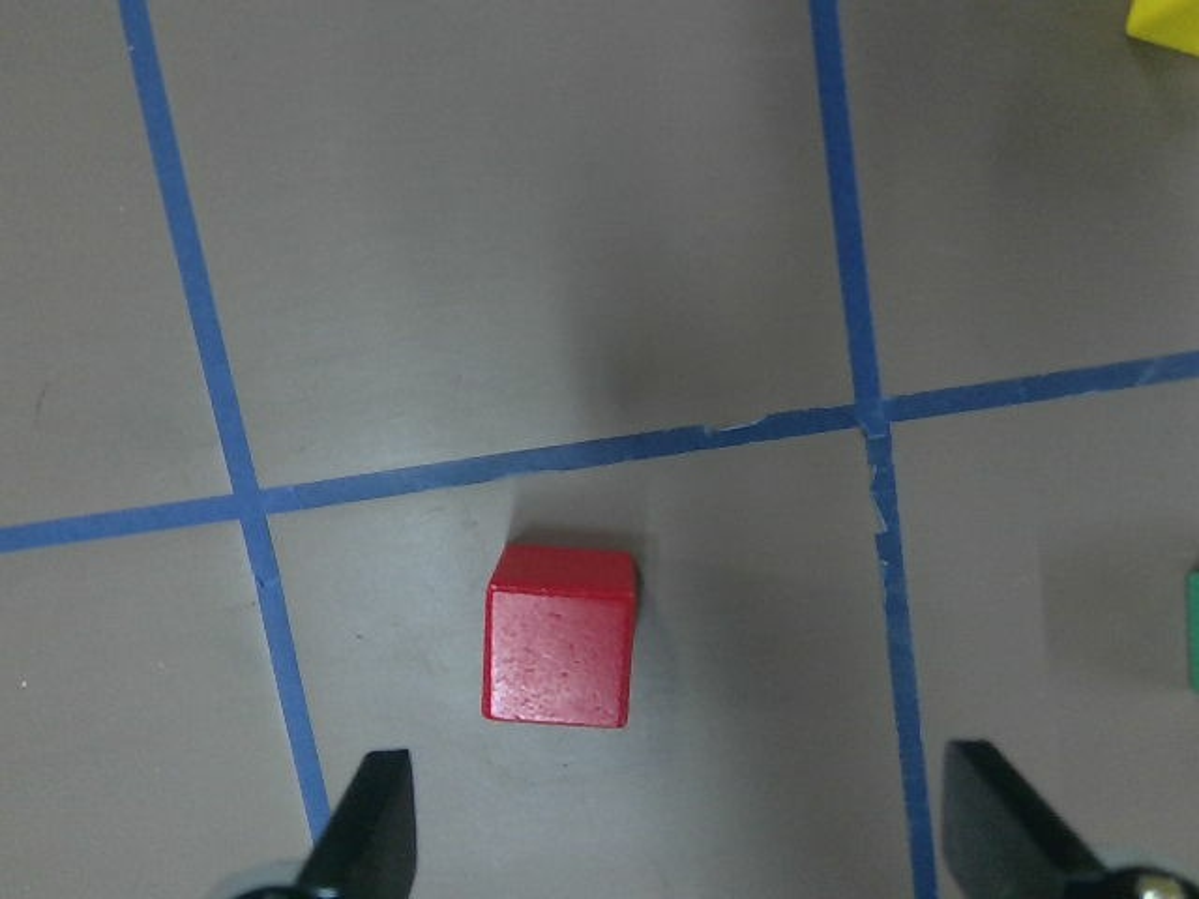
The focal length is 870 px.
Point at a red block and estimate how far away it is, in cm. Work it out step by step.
Pixel: (559, 604)
Opposite edges: (553, 722), (565, 550)
Span in the image = √((565 - 553)² + (722 - 550)²) = 172 px
Actual span ≈ 6.2 cm
Distance = focal length × actual span / span in the image = 870 × 6.2 / 172 = 31.4 cm
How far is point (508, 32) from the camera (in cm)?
30.3
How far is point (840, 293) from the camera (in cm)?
31.8
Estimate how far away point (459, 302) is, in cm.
31.9
